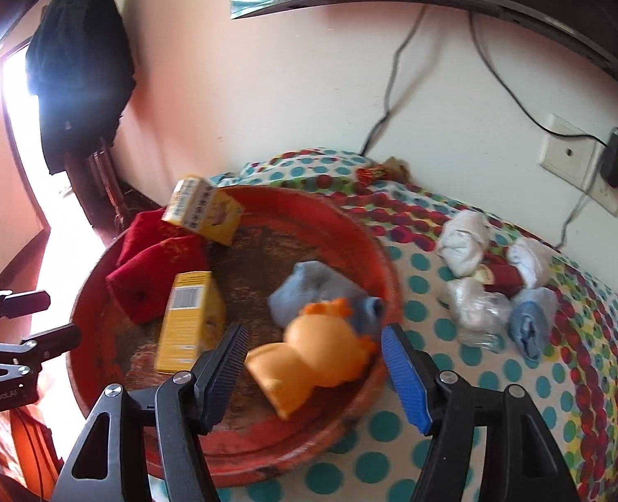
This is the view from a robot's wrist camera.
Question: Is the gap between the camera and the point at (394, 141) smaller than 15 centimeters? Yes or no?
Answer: No.

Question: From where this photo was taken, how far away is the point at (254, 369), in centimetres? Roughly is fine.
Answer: 13 centimeters.

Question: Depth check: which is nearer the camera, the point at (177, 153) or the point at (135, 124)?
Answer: The point at (177, 153).

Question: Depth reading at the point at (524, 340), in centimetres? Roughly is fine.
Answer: 15 centimeters.

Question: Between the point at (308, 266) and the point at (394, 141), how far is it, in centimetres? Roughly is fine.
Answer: 30 centimeters.

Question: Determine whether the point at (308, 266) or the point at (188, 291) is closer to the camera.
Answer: The point at (188, 291).

